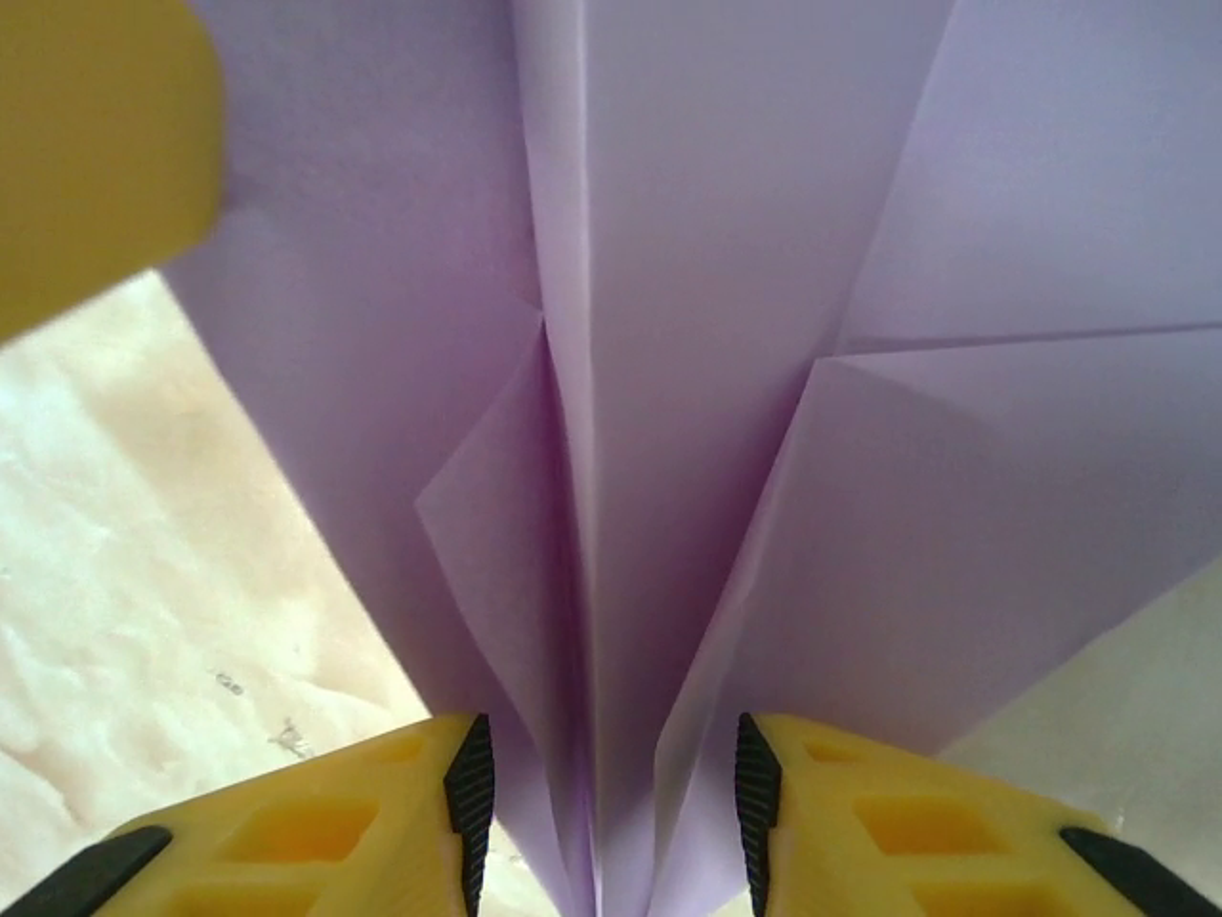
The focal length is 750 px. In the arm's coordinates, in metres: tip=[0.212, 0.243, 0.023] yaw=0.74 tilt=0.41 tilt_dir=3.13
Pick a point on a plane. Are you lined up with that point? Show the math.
Plane: at (726, 287)
Where the gripper would land: (621, 740)
Gap right in the picture ≈ 0.013 m
Gap up in the picture ≈ 0.056 m
Picture right, in the arm's axes = (cos(yaw), sin(yaw)) = (cos(0.74), sin(0.74)) = (0.738, 0.674)
Picture up, in the arm's axes = (-sin(yaw), cos(yaw)) = (-0.674, 0.738)
Move = gap right × picture right + gap up × picture up = 0.013 × (0.738, 0.674) + 0.056 × (-0.674, 0.738) = (-0.028, 0.050) m
Target = tip + move = (0.212, 0.243) + (-0.028, 0.050) = (0.184, 0.293) m
Distance to move = √((-0.028)² + 0.050²) = 0.057 m
Lined up (within 0.02 m)? 0.057 ≥ 0.02, so no
